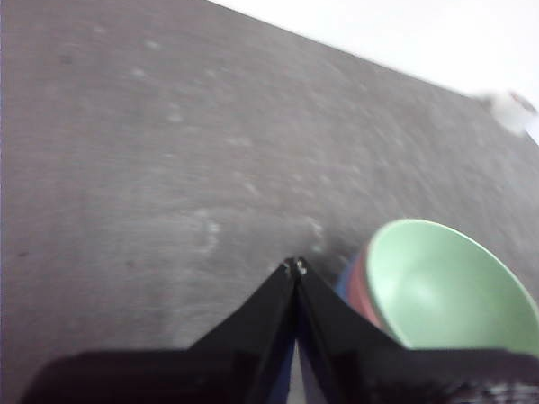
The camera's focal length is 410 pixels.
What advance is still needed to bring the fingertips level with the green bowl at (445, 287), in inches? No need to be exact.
9 inches.
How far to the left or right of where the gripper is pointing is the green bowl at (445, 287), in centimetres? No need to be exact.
Right: 15 centimetres.
